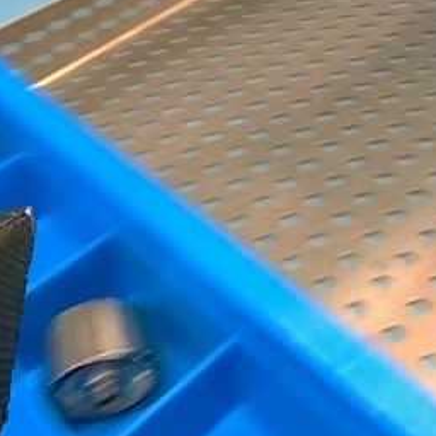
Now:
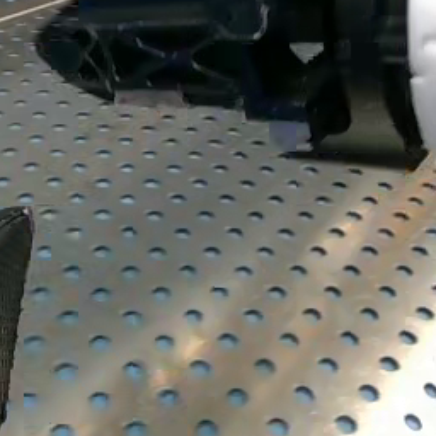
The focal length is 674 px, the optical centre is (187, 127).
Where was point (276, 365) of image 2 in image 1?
out of view
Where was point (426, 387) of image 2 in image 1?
out of view
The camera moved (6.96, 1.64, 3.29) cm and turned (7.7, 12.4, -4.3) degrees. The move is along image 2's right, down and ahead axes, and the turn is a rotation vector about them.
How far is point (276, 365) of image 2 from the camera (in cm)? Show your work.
Same point in image 1: out of view, so can't triangulate
Depth ~ 22.3 cm
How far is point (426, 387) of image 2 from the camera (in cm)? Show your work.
Same point in image 1: out of view, so can't triangulate
Depth ~ 22.5 cm
